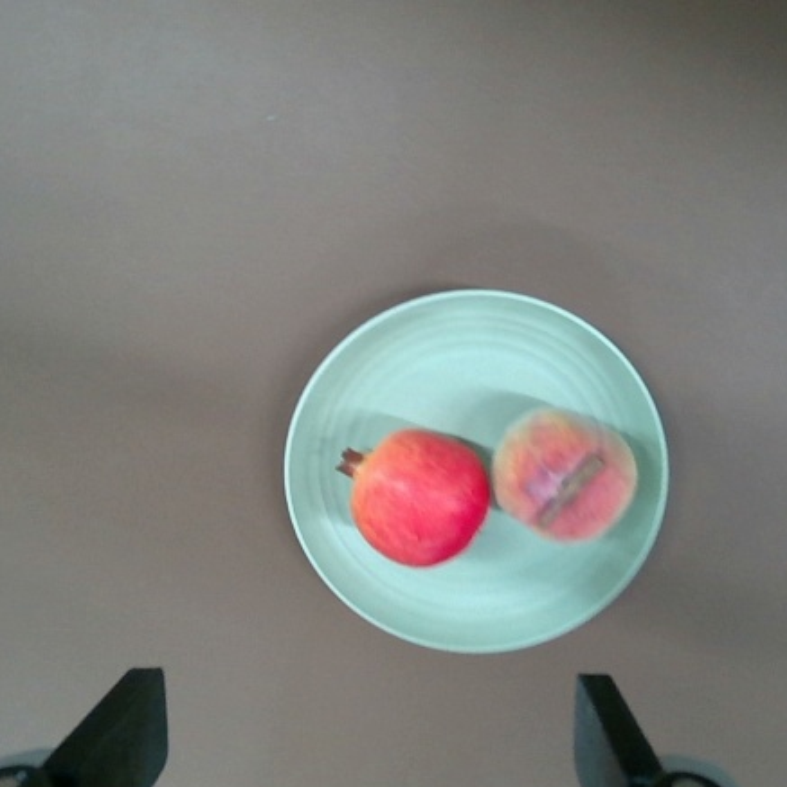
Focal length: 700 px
How far does the green plate @ <451, 361> sit from the gripper fingertips? Tell me briefly.
Approximately 27.0 cm.

State whether the red-yellow fruit @ <420, 499> appears left or right of the gripper. Answer in a sentence.
It's right for the red-yellow fruit @ <420, 499>.

How far in front of the tool tip does the red-yellow fruit @ <420, 499> sit along the gripper's axis, ignoring sideways offset? Tell me briefly.
Approx. 20.2 cm.

